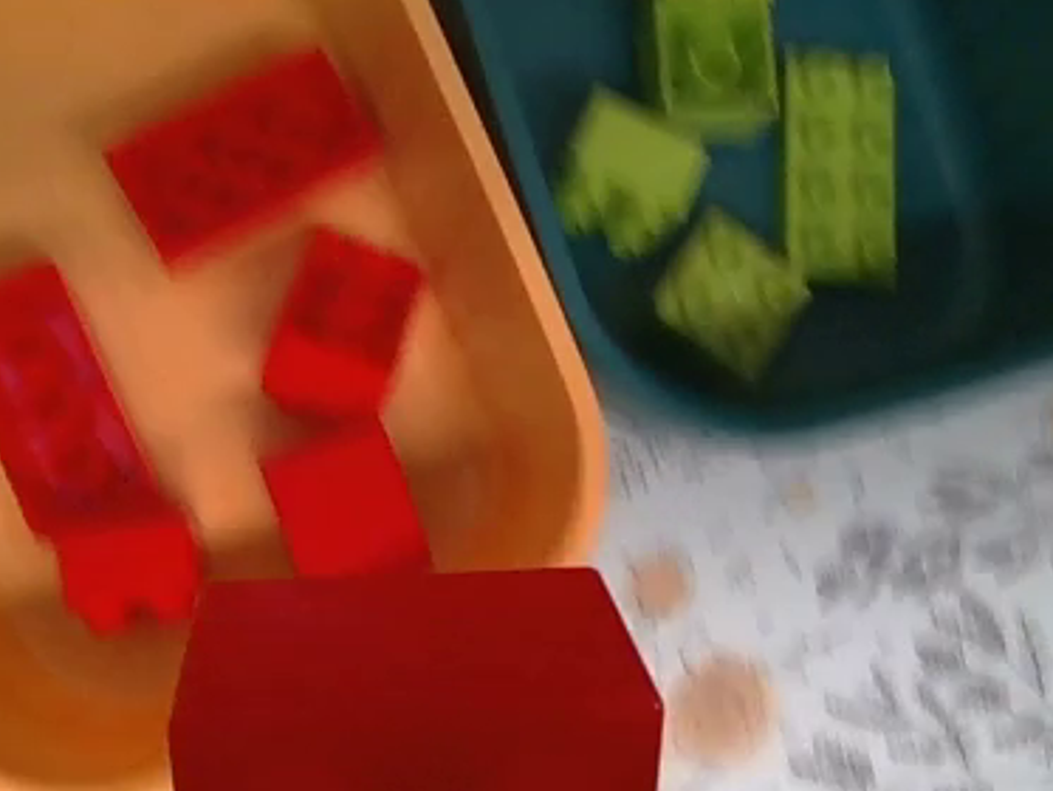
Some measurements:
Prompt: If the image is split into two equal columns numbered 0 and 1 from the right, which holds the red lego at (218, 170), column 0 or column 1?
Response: column 1

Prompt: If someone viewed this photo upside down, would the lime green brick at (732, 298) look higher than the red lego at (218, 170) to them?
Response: yes

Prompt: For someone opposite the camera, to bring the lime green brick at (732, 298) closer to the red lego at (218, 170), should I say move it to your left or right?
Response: right

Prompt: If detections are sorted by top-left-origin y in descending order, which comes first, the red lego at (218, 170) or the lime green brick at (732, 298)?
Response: the lime green brick

